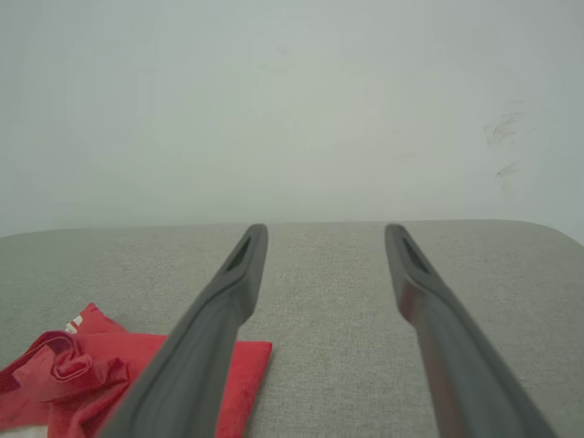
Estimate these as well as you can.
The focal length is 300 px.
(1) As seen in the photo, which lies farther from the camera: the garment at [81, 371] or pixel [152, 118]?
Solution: pixel [152, 118]
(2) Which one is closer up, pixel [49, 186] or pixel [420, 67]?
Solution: pixel [420, 67]
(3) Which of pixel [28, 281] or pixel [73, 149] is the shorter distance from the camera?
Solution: pixel [28, 281]
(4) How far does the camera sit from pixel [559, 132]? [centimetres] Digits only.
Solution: 54
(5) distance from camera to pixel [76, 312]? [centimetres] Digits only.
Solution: 36
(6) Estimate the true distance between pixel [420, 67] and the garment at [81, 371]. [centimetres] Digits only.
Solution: 65
